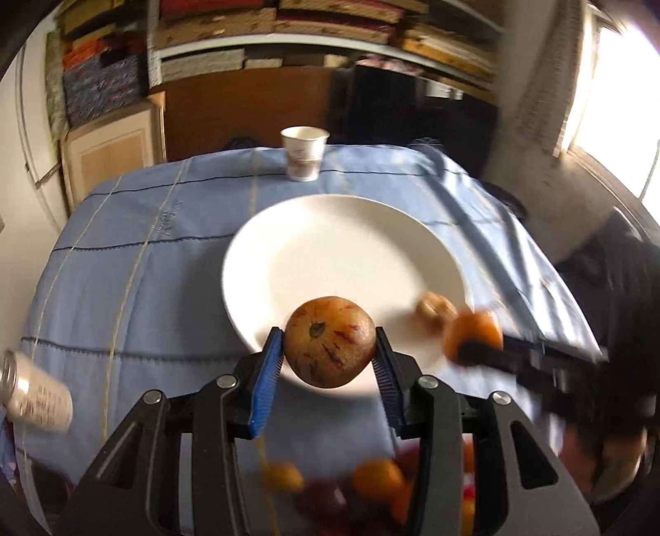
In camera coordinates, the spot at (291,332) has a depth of 0.114 meters.
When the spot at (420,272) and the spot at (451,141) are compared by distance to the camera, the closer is the spot at (420,272).
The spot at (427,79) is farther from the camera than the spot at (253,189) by 0.527 meters.
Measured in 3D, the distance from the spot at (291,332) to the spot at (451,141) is 1.519 meters.
